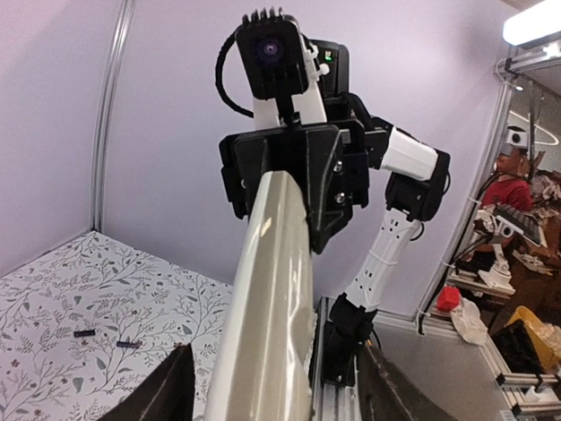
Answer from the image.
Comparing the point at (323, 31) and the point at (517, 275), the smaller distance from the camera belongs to the point at (323, 31).
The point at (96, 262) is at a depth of 69cm.
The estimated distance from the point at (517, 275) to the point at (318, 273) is 304cm.
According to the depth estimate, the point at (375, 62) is 63cm from the camera.
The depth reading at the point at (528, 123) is 57cm.
